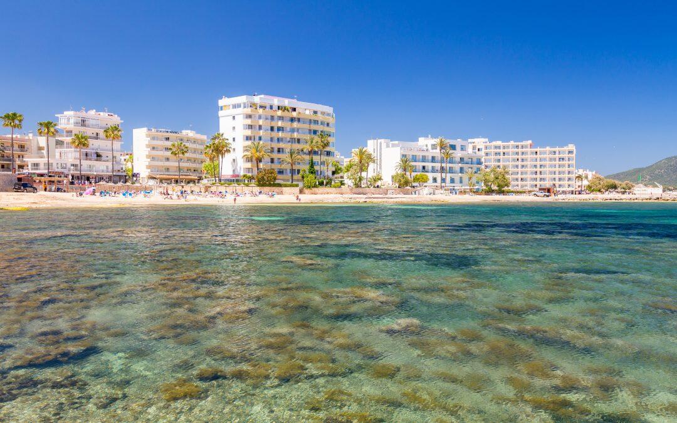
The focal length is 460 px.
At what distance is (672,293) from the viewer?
14.6m

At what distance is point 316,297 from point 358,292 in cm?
143

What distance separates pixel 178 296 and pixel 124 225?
27.5 metres

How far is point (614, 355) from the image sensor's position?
29.0 feet

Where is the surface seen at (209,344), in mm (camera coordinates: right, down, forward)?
(-2589, 2670, 9180)

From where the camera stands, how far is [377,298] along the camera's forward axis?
1338 cm

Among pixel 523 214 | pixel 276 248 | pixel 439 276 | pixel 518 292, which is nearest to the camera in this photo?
pixel 518 292

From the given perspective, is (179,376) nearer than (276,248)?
Yes

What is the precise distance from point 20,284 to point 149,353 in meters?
8.85

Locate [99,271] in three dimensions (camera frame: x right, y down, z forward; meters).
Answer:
(-9.04, 2.25, 17.36)

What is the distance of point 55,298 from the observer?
12930 mm

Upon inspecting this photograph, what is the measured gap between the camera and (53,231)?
32.1m

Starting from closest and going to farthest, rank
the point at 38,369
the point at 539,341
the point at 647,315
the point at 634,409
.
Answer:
1. the point at 634,409
2. the point at 38,369
3. the point at 539,341
4. the point at 647,315

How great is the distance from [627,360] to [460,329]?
10.5 ft

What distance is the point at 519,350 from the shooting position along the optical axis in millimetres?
8984

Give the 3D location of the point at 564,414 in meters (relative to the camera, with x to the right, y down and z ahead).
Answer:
(3.17, 2.85, 6.44)

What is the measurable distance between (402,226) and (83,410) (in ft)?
115

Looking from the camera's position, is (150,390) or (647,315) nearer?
(150,390)

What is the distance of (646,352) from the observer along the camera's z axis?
356 inches

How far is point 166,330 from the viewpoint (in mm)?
10141

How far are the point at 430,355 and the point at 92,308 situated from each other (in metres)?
8.74

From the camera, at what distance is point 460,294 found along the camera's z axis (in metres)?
14.0
